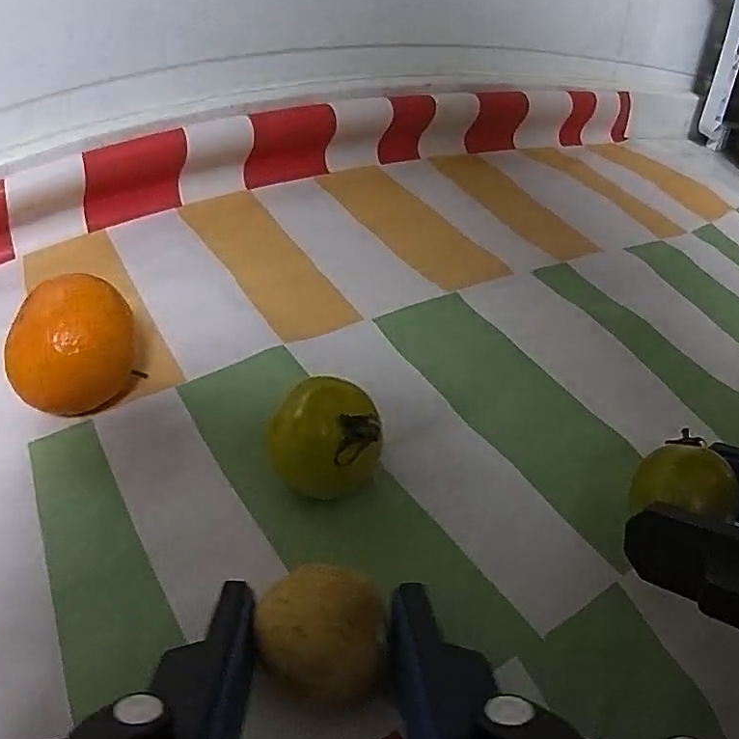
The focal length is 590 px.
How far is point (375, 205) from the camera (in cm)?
25.3
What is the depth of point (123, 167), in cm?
21.4
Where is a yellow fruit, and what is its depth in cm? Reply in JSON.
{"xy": [320, 618], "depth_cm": 10.5}
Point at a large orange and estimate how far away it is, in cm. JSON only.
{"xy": [68, 353], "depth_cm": 14.4}
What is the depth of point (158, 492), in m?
0.148
